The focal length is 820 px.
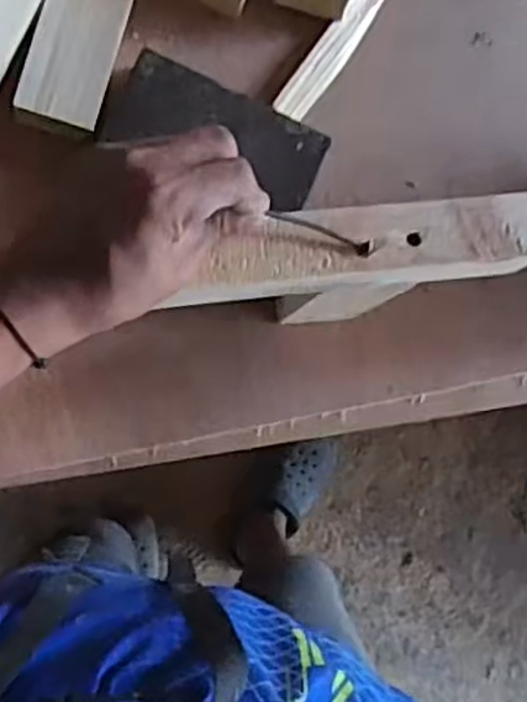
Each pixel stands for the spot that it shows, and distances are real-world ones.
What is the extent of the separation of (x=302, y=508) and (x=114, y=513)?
319mm

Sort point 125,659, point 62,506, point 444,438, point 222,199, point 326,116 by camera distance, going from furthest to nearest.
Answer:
point 444,438
point 62,506
point 326,116
point 125,659
point 222,199

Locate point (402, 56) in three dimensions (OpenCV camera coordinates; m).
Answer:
(0.116, -0.246, 0.710)

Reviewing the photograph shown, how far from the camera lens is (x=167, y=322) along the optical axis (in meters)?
0.635

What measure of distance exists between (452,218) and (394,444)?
1058 mm

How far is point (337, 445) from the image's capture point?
1461 millimetres

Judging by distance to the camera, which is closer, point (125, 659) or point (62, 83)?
point (125, 659)

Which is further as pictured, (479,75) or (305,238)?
(479,75)

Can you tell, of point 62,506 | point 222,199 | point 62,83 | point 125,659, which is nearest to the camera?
point 222,199

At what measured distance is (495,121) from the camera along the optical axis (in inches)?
28.01

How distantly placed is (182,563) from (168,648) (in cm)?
22.8

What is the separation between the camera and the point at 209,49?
66.7 centimetres

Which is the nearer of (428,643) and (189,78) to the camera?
(189,78)

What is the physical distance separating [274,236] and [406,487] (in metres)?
1.118

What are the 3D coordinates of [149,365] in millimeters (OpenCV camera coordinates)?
(-88, 12, 632)

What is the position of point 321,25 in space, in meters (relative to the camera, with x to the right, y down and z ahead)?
(0.046, -0.261, 0.678)

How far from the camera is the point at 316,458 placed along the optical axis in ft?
4.642

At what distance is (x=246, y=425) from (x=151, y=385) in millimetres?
81

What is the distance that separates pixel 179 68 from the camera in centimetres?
63.0

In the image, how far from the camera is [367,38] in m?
0.705

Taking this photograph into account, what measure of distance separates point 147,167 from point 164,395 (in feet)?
0.961

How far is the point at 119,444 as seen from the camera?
623 millimetres

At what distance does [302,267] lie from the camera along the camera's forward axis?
0.450 metres
